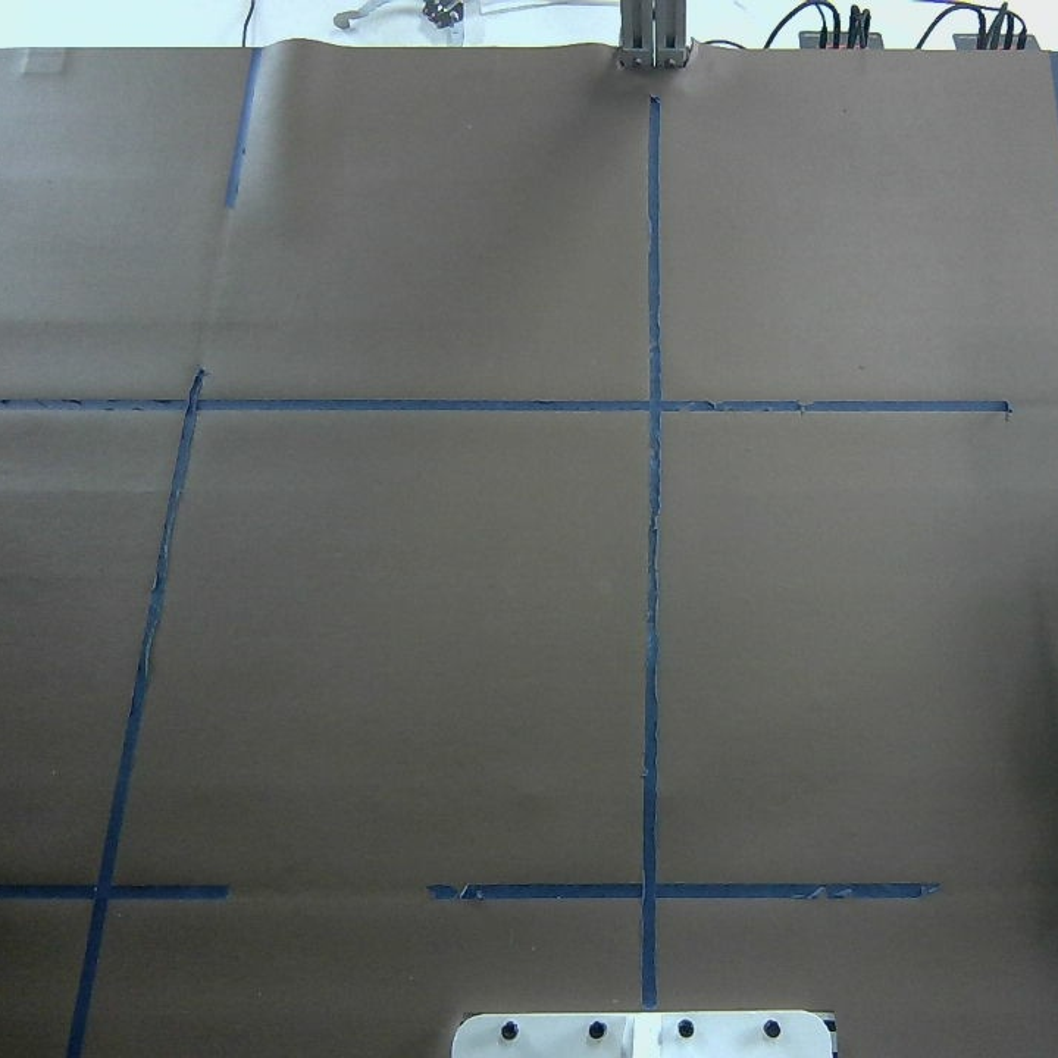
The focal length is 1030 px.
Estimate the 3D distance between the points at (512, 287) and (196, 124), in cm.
36.5
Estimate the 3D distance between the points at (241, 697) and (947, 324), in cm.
67.7
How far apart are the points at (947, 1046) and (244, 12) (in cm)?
127.0
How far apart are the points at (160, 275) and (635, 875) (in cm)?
68.0
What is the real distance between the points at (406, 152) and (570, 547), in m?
0.438
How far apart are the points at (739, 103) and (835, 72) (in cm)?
10.3
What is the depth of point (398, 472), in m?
0.874
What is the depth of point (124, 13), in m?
1.195
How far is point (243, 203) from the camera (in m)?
0.972
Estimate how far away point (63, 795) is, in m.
0.775
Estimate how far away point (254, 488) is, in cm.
86.5
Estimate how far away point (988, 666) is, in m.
0.821
